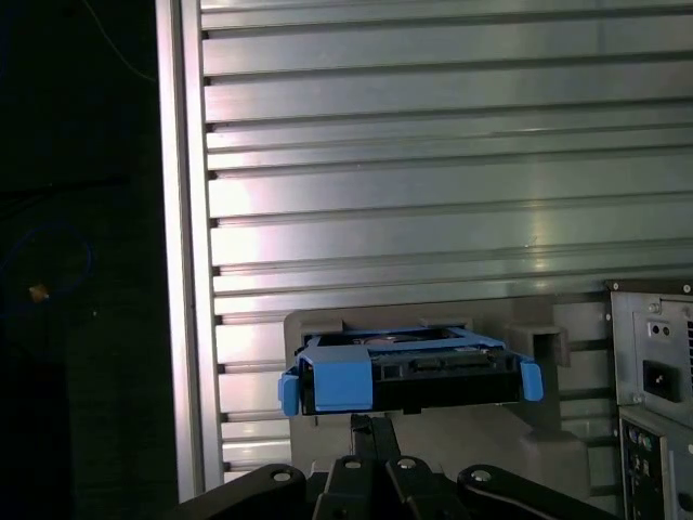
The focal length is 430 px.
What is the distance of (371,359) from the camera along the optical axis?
20.5 cm

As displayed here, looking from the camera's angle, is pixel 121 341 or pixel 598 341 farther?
pixel 121 341

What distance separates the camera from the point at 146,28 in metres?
1.16

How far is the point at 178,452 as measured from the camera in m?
0.34

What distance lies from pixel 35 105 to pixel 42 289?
50.3 centimetres

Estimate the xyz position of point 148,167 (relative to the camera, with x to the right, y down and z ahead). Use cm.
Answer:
(-53.4, -26.4, 114.8)

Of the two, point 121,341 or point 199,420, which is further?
point 121,341

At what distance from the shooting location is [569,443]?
0.21 metres

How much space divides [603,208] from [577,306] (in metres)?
0.09

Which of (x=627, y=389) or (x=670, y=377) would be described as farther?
(x=627, y=389)

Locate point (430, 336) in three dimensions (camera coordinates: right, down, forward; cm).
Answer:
(5.9, 5.0, 30.2)

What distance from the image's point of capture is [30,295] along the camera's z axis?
1138mm

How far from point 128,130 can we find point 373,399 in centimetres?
121.3

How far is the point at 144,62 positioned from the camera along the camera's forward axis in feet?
3.81

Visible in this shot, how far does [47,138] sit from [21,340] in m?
0.55

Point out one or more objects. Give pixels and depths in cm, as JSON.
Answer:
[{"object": "disk", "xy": [412, 374], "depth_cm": 19.6}]

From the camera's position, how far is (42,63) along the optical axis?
1161 mm

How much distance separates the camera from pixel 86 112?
45.52 inches
